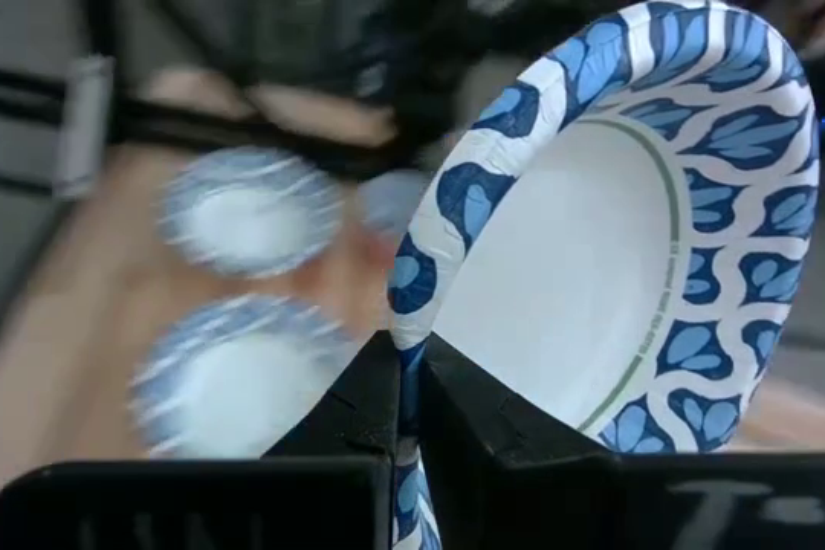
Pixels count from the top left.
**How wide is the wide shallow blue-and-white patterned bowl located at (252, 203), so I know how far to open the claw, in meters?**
Approx. 0.204 meters

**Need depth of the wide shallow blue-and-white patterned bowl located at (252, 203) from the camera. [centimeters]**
Approx. 60.6 centimeters

